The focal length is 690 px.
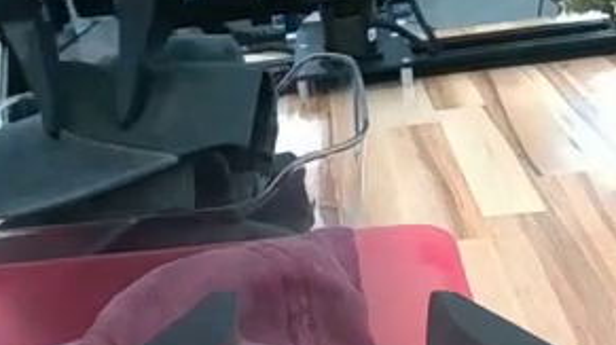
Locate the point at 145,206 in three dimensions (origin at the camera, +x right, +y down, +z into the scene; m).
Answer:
(-0.077, 0.016, 0.318)

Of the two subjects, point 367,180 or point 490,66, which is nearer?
point 367,180

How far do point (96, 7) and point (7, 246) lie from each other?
0.123 metres

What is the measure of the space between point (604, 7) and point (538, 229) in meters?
0.167

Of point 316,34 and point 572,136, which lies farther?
point 316,34

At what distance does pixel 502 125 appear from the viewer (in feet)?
1.925

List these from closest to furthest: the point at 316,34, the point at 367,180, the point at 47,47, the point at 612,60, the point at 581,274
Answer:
the point at 47,47 < the point at 581,274 < the point at 367,180 < the point at 612,60 < the point at 316,34

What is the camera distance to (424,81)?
716 mm

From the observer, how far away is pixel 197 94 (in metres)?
0.324

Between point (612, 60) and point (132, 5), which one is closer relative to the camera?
point (132, 5)

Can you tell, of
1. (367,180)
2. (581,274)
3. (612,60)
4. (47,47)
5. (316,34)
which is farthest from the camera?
(316,34)

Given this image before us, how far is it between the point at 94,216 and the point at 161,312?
0.303 ft

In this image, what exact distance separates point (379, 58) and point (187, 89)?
0.443 metres

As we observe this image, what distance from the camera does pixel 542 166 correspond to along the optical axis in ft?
1.666

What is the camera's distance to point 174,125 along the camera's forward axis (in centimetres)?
31.6

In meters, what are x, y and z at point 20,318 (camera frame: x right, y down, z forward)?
(-0.133, 0.068, 0.308)

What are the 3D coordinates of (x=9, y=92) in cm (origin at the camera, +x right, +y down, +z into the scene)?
(-31.6, -8.5, 71.3)

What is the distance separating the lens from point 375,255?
12.22 inches

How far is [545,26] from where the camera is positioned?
0.785m

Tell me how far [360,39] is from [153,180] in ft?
1.490

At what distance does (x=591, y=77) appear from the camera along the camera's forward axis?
665 millimetres

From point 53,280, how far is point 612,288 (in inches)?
11.21

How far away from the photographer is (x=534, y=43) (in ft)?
2.429
